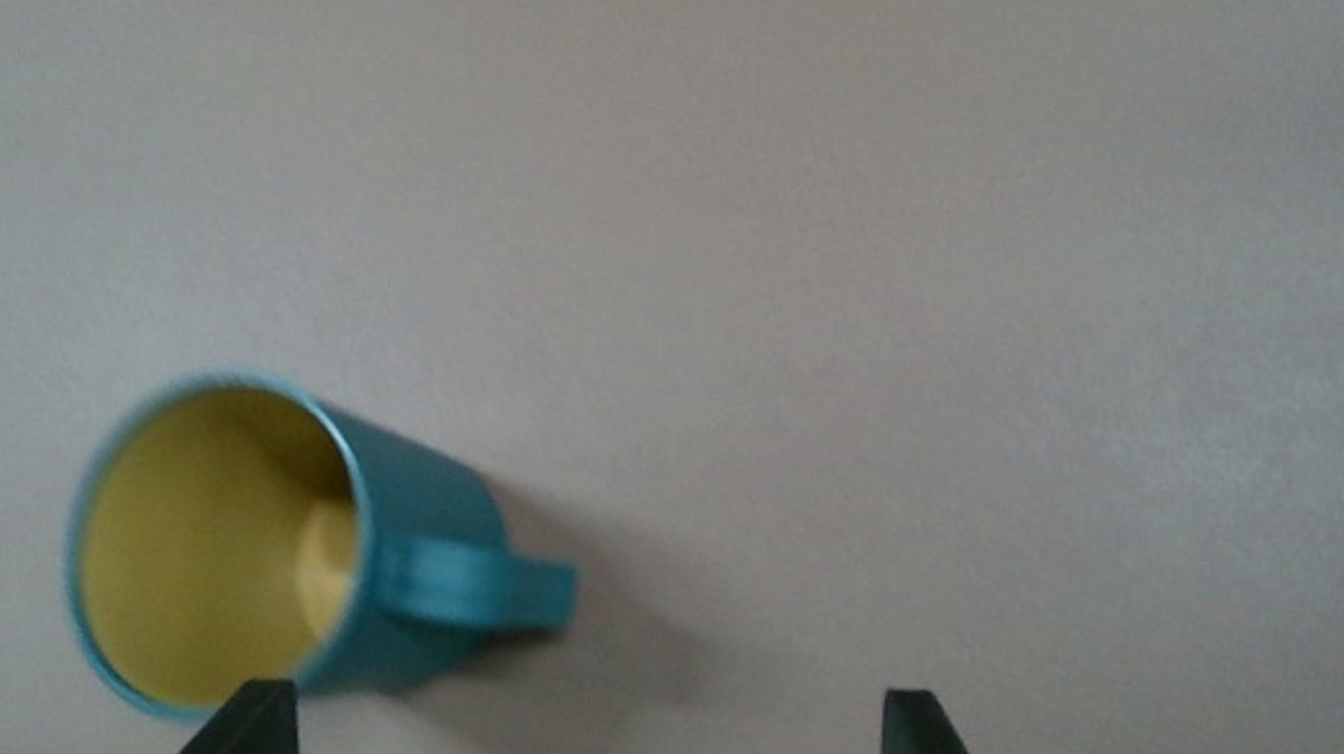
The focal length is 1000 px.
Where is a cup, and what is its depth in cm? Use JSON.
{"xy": [262, 534], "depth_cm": 30.0}
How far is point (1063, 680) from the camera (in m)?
0.27
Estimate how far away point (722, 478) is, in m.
0.30
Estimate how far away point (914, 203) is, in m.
0.31
